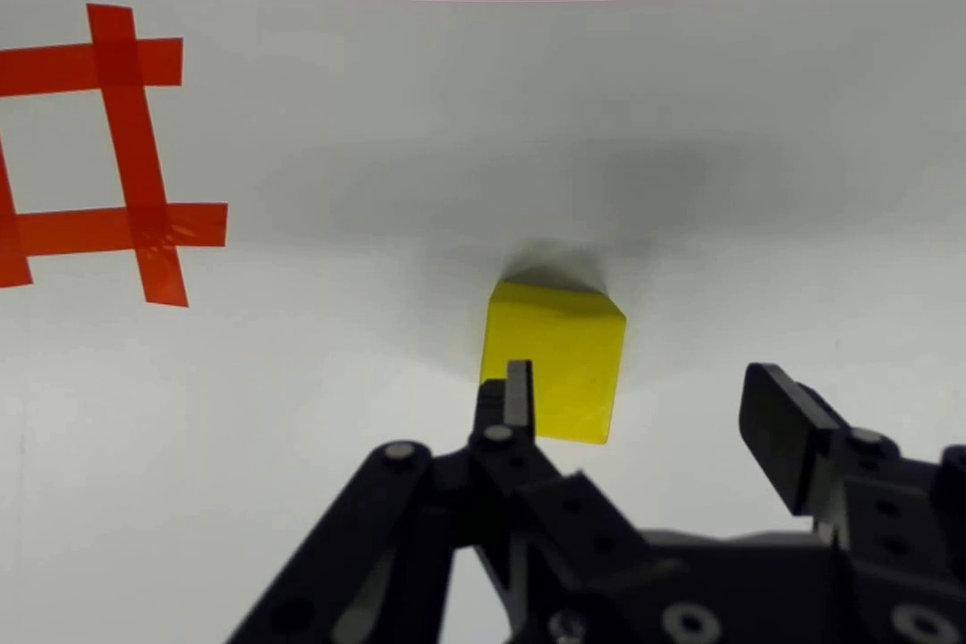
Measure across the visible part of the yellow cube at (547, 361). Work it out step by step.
Real size ≈ 4.9 cm
Endpoints: (483, 353), (618, 371)
Apparent size = sqrt((618 - 483)^2 + (371 - 353)^2) = 136 px
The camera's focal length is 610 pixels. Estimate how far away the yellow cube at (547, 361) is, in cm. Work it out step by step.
Depth = focal length * real size / apparent size = 610 * 4.9 / 136 = 22.0 cm
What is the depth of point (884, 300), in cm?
26.5
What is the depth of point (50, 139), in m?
0.258
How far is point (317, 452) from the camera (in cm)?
28.2
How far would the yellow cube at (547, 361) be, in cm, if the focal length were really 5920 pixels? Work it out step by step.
Depth = focal length * real size / apparent size = 5920 * 4.9 / 136 = 213.3 cm
